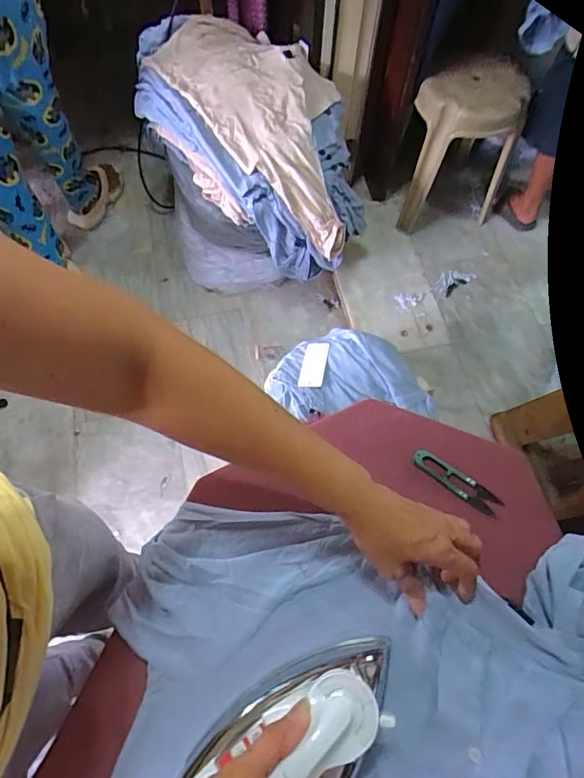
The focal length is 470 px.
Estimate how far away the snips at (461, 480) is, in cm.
50.6
